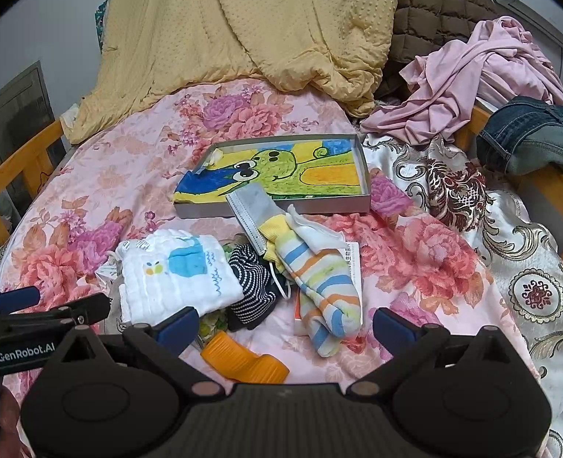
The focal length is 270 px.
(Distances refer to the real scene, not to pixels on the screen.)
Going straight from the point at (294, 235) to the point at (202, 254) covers 10.9 centimeters.
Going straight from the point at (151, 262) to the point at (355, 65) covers 72.4 centimeters.
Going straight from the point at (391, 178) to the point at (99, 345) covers 55.3 centimeters.
